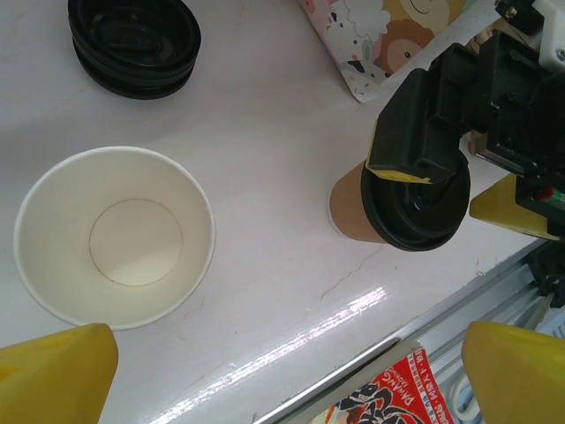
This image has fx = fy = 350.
**Question:** Suppose this photo were printed on window glass so it reads correctly from indoors. Seen from indoors, is the magazine @ (398, 401) to the left or right of the open cup @ (115, 238)?
**Answer:** Right.

**Question:** If the open cup @ (115, 238) and the magazine @ (398, 401) were accidentally swapped, on which side of the open cup @ (115, 238) would the magazine @ (398, 401) then be, right or left?
**Answer:** Left.

